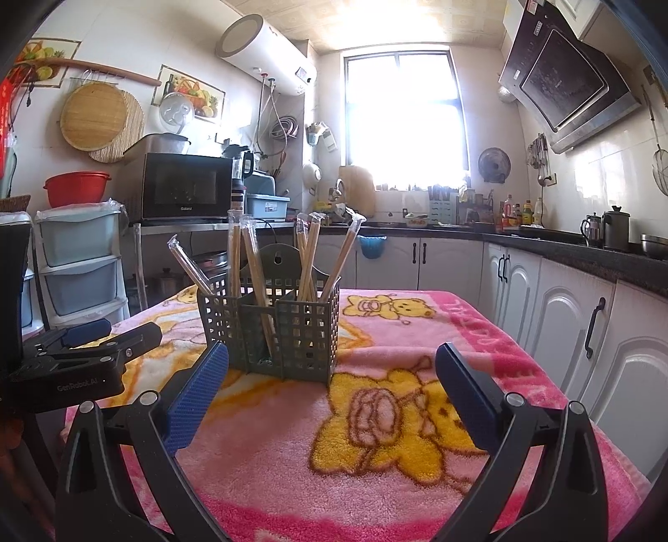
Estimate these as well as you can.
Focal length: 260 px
Could you estimate how far pixel (419, 218) is from the camera? 1.80 meters
Can you tell how far pixel (277, 320) is from the camera? 0.28 meters
Please determine whether pixel (264, 471) is closer to the camera than pixel (429, 216). Yes
From pixel (277, 320), how far is pixel (350, 193)? 1.99 meters
From the viewpoint of this shot, is pixel (525, 214) under 2.9 meters away? Yes
